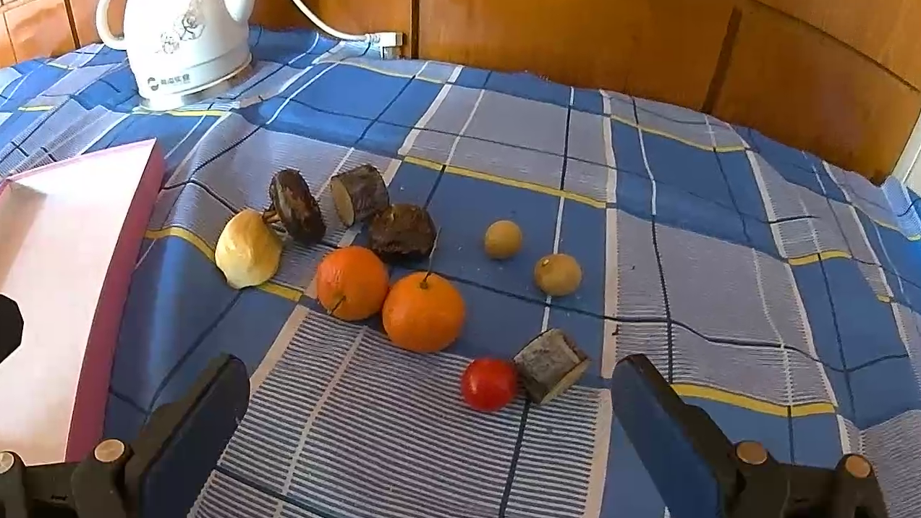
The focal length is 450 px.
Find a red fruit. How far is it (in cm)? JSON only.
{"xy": [488, 383], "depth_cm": 19.5}
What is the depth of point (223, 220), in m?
0.28
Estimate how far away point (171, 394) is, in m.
0.18
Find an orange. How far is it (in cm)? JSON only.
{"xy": [351, 279], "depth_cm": 22.5}
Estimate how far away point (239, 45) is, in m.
0.45
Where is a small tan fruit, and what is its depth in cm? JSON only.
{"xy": [556, 273], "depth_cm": 25.4}
